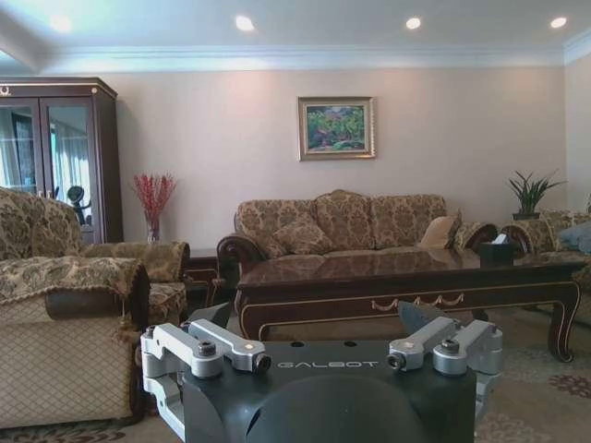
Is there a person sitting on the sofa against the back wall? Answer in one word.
No
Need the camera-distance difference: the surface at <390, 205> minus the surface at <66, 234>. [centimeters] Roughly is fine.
146
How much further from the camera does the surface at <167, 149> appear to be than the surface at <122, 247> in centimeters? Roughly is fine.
137
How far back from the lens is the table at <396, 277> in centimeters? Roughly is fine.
166
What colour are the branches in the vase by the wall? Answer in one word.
Red
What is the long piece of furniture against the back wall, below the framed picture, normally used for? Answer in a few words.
Sitting on
